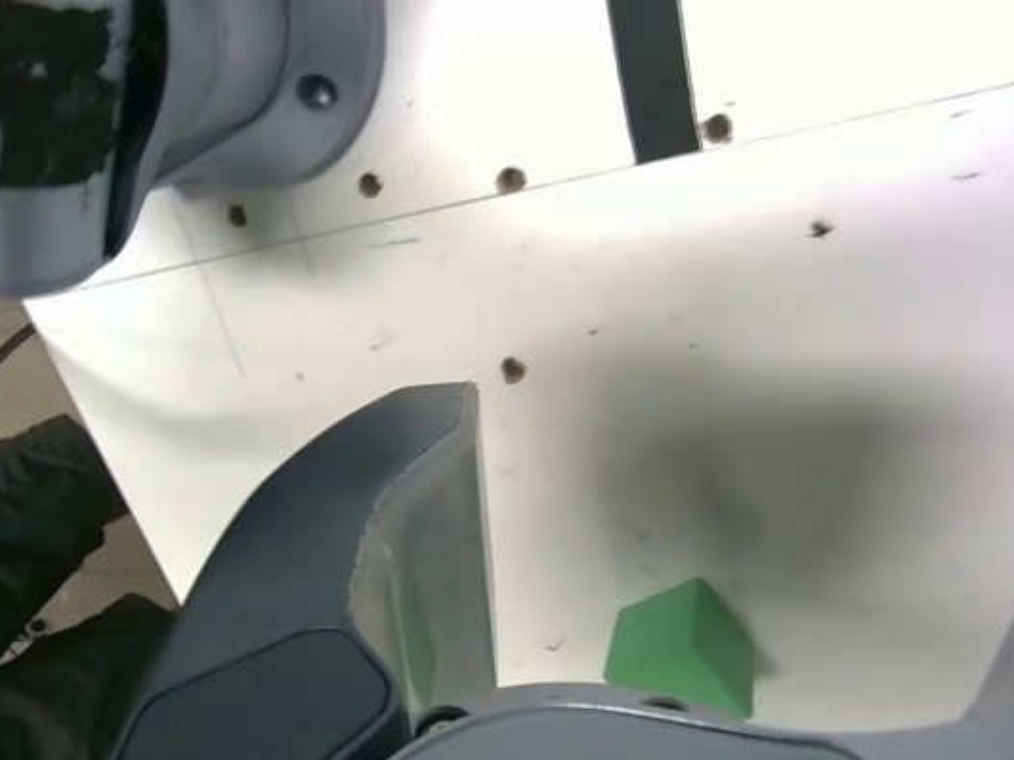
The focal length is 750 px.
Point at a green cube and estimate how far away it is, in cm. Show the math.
Location: (680, 644)
Edges: (615, 621), (755, 657)
Apparent size = sqrt((755 - 615)^2 + (657 - 621)^2) = 145 px
True size: about 5.6 cm
Depth = focal length * true size / apparent size = 750 * 5.6 / 145 = 29.0 cm
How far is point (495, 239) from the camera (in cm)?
25.5
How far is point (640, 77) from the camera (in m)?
0.216
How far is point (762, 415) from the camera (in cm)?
25.5
